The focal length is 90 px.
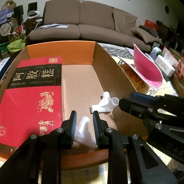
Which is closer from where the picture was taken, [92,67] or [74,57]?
[74,57]

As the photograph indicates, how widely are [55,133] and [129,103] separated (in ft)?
0.30

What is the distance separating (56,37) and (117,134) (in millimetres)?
1007

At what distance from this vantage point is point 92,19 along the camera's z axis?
1097 mm

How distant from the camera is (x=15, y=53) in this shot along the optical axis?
751mm

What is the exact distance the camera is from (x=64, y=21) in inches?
40.17

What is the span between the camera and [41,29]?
26.54 inches

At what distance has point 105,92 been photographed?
0.20m

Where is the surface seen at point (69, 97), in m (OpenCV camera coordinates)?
(-0.056, 0.014, 0.215)

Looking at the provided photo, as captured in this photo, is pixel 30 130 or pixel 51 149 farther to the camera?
pixel 30 130

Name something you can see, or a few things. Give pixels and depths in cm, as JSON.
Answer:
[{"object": "red gift box", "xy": [32, 99], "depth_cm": 11.0}, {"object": "white plastic pipe fitting", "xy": [83, 127], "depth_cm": 17.1}, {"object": "orange cardboard box", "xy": [60, 48], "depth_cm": 24.2}]

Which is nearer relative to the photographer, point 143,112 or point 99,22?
point 143,112

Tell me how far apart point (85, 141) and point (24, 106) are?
12.9 centimetres

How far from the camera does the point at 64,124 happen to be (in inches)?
3.51

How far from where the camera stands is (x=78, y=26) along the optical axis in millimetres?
994

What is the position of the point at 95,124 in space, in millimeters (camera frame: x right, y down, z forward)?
(5, 39, 100)

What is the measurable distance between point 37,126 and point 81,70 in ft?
0.77

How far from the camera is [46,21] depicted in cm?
92.6
